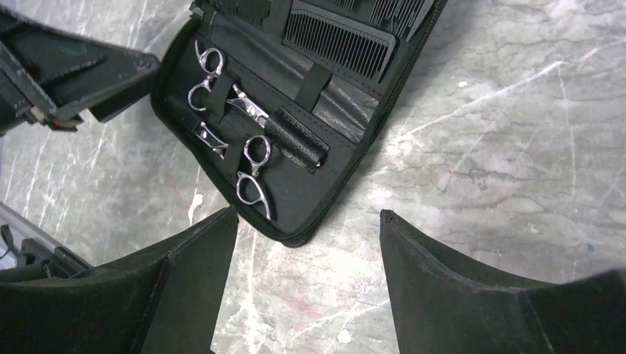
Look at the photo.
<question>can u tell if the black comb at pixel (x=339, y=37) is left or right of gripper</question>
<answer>Should be right.</answer>
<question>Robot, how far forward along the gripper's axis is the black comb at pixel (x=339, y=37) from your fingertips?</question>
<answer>118 millimetres or so.</answer>
